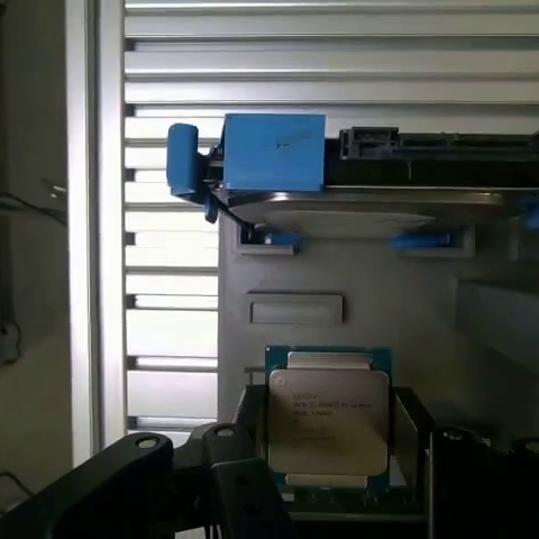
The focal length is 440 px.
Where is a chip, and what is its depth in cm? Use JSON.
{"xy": [327, 421], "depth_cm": 13.6}
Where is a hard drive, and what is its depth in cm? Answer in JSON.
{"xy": [382, 191], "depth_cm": 12.0}
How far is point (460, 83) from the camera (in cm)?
26.5
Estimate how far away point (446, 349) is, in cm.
26.6
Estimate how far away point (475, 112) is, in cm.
26.6
